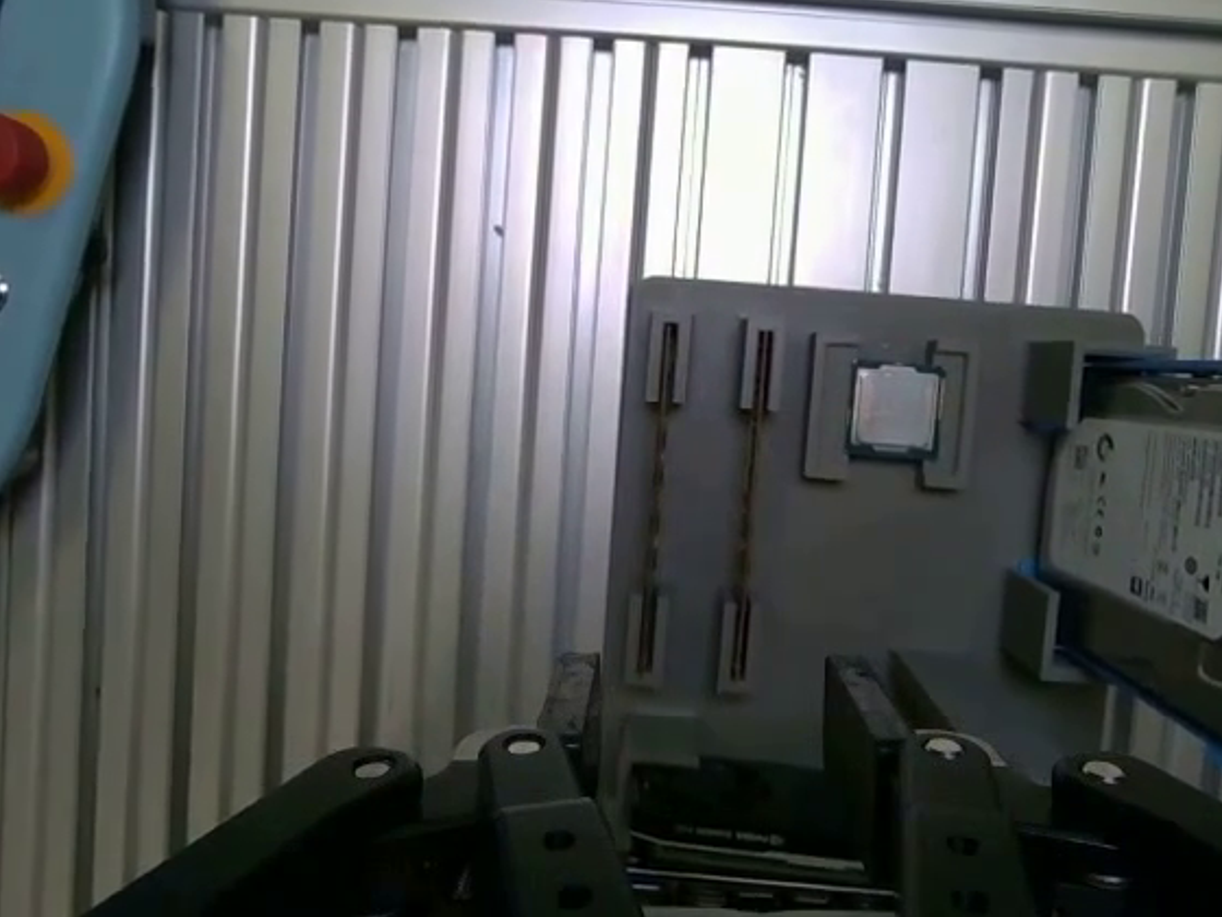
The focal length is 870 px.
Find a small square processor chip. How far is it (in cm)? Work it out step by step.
Location: (895, 409)
Endpoints: (892, 458), (899, 364)
Apparent size = √((899 - 892)² + (458 - 364)²) = 94 px
Physical size ≈ 3.6 cm
Distance = focal length × physical size / apparent size = 870 × 3.6 / 94 = 33.3 cm
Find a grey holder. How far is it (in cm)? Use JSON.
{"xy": [978, 601], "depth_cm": 34.6}
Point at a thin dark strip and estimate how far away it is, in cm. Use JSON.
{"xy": [657, 511], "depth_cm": 34.5}
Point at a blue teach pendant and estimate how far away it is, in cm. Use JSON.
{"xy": [18, 206], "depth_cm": 30.8}
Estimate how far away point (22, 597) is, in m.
0.356
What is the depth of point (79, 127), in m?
0.306
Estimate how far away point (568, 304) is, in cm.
34.7
